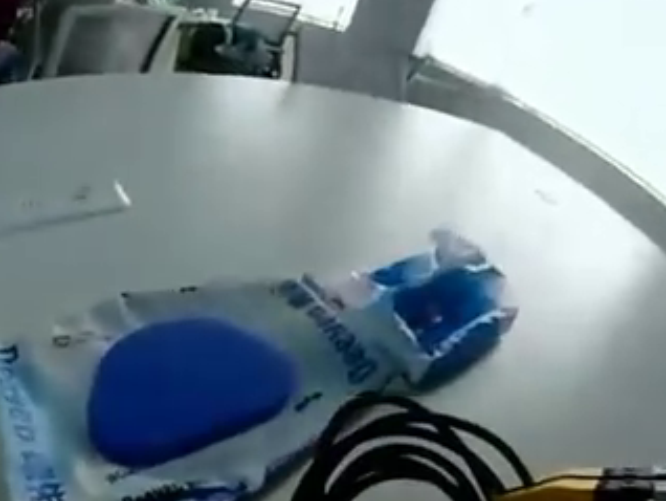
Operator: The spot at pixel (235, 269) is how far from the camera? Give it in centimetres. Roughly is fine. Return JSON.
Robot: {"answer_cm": 33}
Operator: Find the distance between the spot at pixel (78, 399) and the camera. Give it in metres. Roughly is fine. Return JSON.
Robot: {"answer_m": 0.19}
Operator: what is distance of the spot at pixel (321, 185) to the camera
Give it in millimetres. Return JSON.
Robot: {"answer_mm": 483}
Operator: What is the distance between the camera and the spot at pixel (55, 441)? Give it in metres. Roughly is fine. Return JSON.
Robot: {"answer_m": 0.16}
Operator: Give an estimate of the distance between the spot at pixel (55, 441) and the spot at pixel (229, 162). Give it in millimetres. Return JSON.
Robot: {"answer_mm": 370}
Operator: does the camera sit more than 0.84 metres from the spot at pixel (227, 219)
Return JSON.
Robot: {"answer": false}
